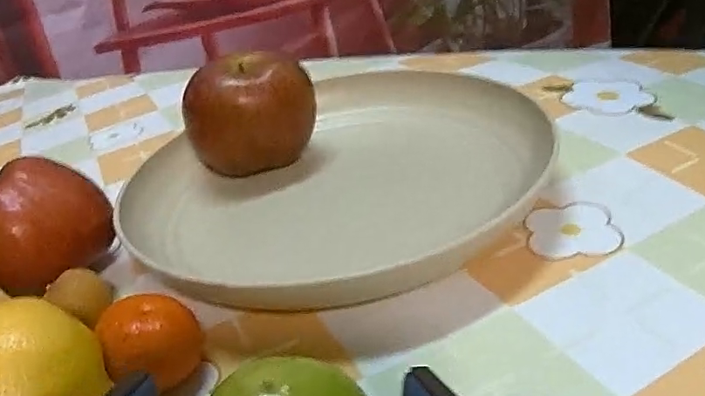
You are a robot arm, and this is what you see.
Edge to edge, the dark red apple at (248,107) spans 6.5 centimeters.
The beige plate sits 29.6 centimeters from the camera.
